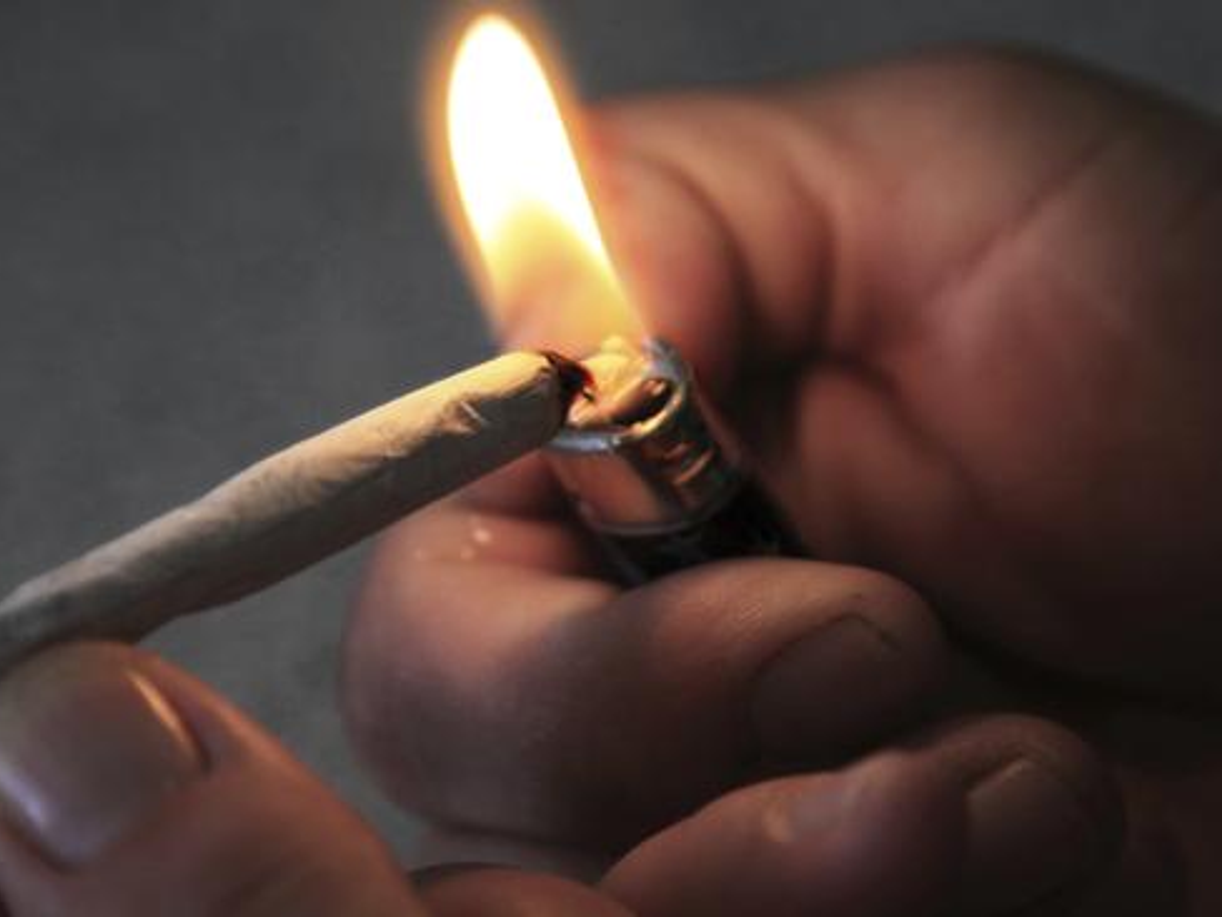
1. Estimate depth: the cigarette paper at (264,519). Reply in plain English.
It's 7.7 in away.
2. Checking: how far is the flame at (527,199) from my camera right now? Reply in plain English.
10.0 in from the camera.
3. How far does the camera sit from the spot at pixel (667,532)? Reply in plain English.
9.4 in.
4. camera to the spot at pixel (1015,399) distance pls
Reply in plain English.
11.5 in, roughly.
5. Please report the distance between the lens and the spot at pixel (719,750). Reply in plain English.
The spot at pixel (719,750) sits about 10.2 in away.
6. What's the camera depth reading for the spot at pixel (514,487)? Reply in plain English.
Maybe 11.4 in.
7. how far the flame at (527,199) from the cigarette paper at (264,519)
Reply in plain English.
~2.7 in
